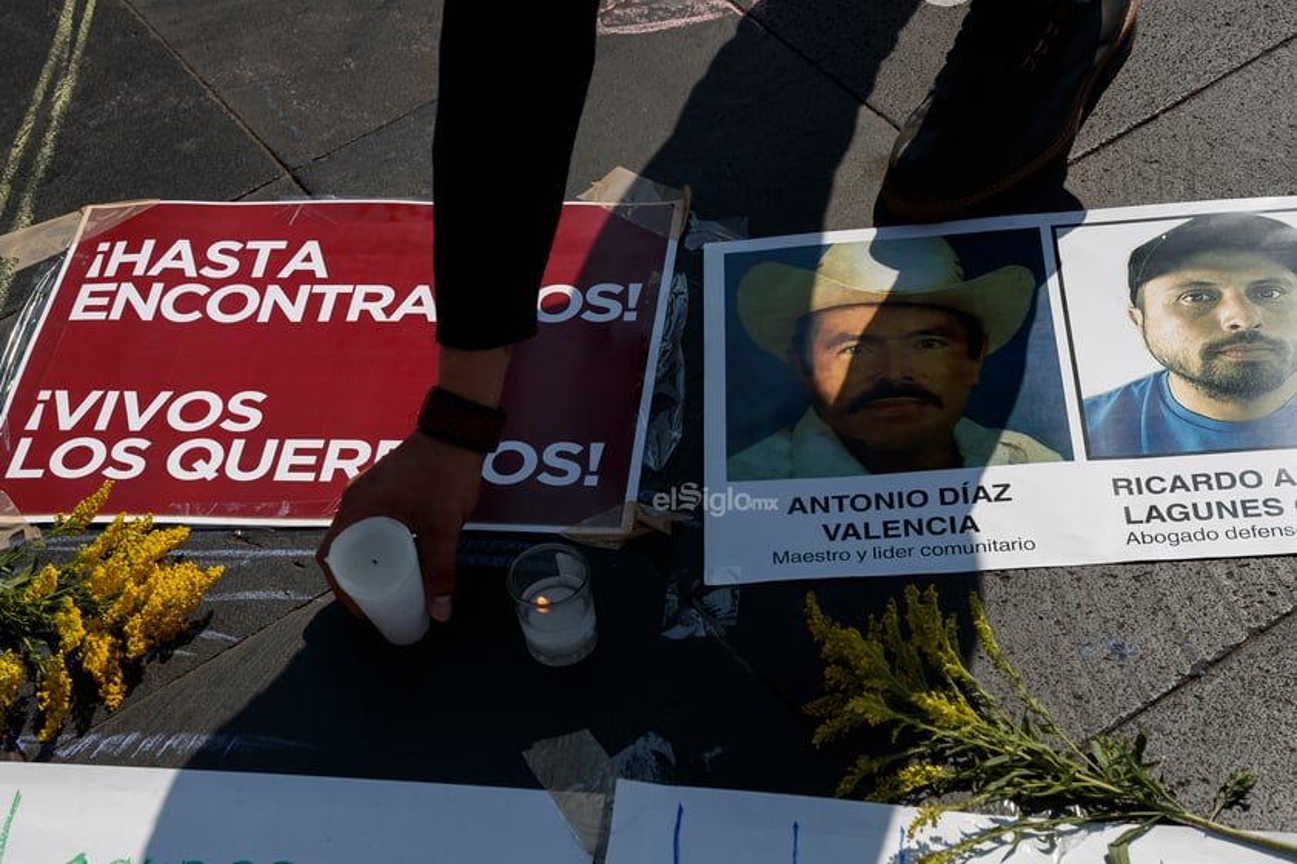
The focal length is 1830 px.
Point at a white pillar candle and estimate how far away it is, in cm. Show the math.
Position in the image: (382, 576)
Opposite edges: (356, 522), (415, 641)
Size in pixels = √((415 − 356)² + (641 − 522)²) = 133 px
True size ≈ 7.5 cm
Depth = focal length × true size / size in pixels = 1830 × 7.5 / 133 = 103.2 cm
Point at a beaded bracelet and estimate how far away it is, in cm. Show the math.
Position in the image: (461, 421)
Opposite edges: (419, 408), (499, 435)
Size in pixels = √((499 − 419)² + (435 − 408)²) = 84 px
True size ≈ 4.9 cm
Depth = focal length × true size / size in pixels = 1830 × 4.9 / 84 = 106.8 cm
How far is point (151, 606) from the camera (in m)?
1.075
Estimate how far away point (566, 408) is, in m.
1.179
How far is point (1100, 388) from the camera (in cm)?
115.0
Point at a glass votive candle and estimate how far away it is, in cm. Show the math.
Position in the image: (553, 602)
Opposite edges: (541, 544), (569, 664)
Size in pixels = √((569 − 541)² + (664 − 544)²) = 123 px
True size ≈ 7.1 cm
Depth = focal length × true size / size in pixels = 1830 × 7.1 / 123 = 105.6 cm
